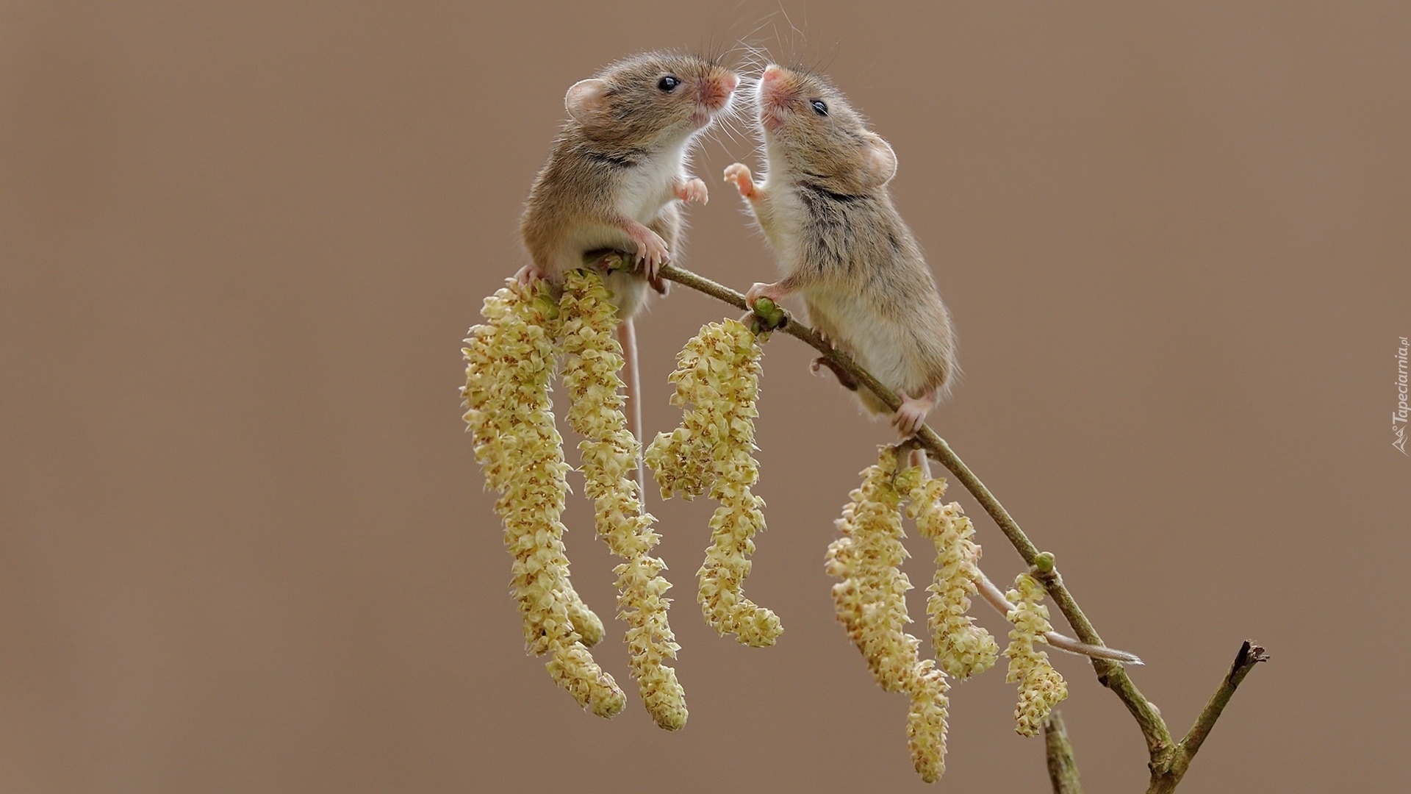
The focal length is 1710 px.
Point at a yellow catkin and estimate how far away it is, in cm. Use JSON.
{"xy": [618, 492], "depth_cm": 24.5}
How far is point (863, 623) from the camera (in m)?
0.244
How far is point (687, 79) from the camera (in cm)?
27.7
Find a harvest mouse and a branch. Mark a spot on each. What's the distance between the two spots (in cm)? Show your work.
Harvest mouse: at (624, 180), depth ≈ 27.7 cm
Branch: at (1032, 557), depth ≈ 24.8 cm
Offset across the image ≈ 8.4 cm
Depth offset = 27.7 − 24.8 = 2.9 cm
Total distance = √(offset across the image² + depth offset²) = √(8.4² + 2.9²) = 8.9 cm
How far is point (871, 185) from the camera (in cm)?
28.5
